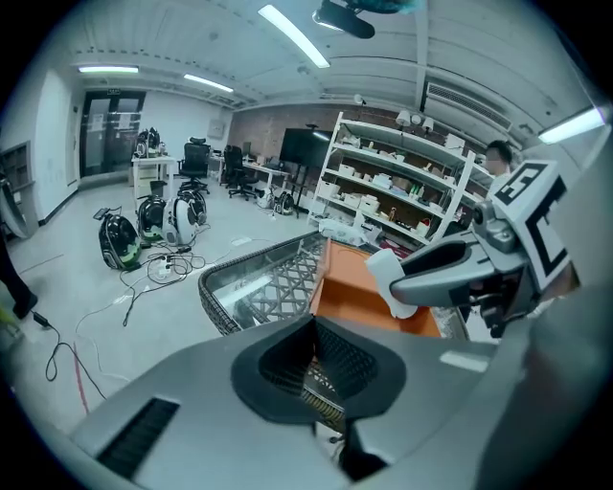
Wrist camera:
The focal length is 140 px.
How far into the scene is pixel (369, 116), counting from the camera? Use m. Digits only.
2.048
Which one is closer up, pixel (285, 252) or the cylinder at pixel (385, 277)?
cylinder at pixel (385, 277)
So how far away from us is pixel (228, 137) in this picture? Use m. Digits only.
3.984
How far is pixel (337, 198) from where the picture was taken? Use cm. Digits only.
227.9
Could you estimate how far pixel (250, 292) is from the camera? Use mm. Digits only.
253
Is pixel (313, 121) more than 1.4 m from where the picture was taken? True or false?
true
